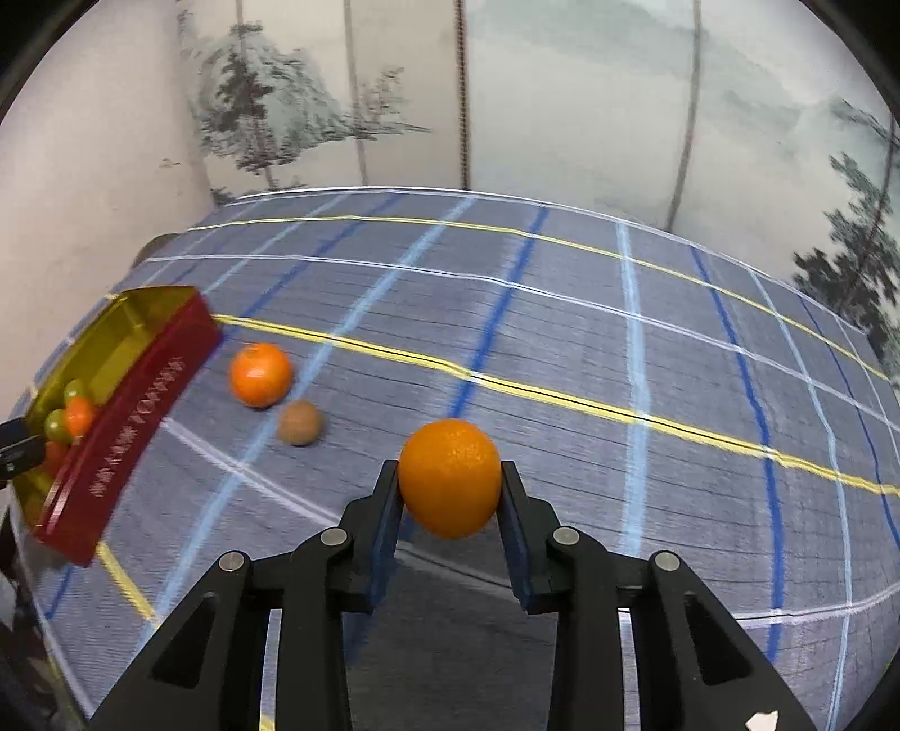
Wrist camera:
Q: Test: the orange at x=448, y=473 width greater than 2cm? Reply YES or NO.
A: YES
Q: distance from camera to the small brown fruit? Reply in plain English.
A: Approximately 16.7cm.
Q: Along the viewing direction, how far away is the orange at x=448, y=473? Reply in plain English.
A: Somewhere near 9.8cm.
